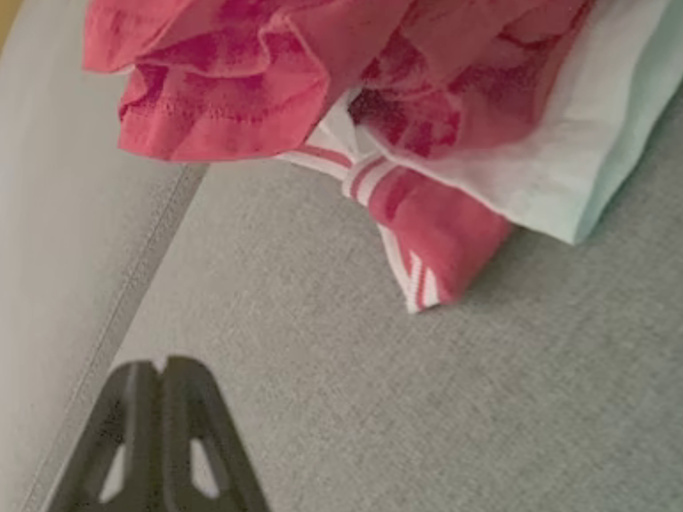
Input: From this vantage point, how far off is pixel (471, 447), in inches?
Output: 8.1
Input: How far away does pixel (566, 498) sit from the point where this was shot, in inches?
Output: 7.2
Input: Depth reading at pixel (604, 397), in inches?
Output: 7.3
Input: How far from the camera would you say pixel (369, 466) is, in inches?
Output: 9.0
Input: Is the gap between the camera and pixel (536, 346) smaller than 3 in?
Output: no
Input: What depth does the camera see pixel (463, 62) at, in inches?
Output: 7.8
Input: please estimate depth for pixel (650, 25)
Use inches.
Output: 7.8
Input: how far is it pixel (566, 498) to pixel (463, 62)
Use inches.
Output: 3.6
